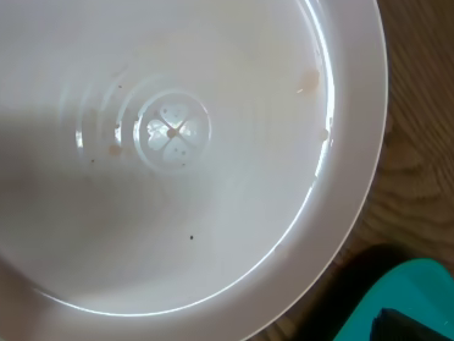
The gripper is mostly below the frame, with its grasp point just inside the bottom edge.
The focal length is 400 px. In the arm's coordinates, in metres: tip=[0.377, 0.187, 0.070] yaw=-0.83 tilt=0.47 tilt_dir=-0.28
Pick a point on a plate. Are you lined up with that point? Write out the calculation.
Plate: at (129, 109)
Where the gripper would land: (103, 230)
Gap right in the picture ≈ 0.012 m
Gap up in the picture ≈ 0.049 m
Picture right, in the arm's axes = (cos(yaw), sin(yaw)) = (cos(-0.83), sin(-0.83)) = (0.675, -0.738)
Picture up, in the arm's axes = (-sin(yaw), cos(yaw)) = (0.738, 0.675)
Move = gap right × picture right + gap up × picture up = 0.012 × (0.675, -0.738) + 0.049 × (0.738, 0.675) = (0.044, 0.024) m
Goal = tip + move = (0.377, 0.187) + (0.044, 0.024) = (0.421, 0.211) m
Length of the move = √(0.044² + 0.024²) = 0.050 m
Lined up (within 0.02 m)? 0.050 ≥ 0.02, so no
